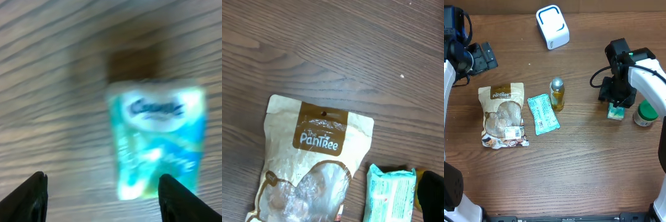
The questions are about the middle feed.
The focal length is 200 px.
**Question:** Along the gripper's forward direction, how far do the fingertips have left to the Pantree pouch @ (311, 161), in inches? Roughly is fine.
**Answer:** 5

